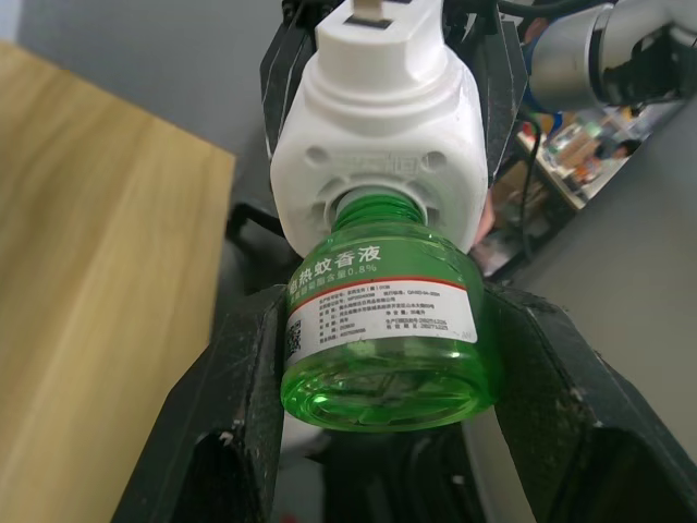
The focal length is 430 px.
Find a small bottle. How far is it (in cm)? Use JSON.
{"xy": [390, 353], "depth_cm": 6.5}
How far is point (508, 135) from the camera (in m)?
0.111
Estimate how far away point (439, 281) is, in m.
0.074
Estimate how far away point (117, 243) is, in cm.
37.7
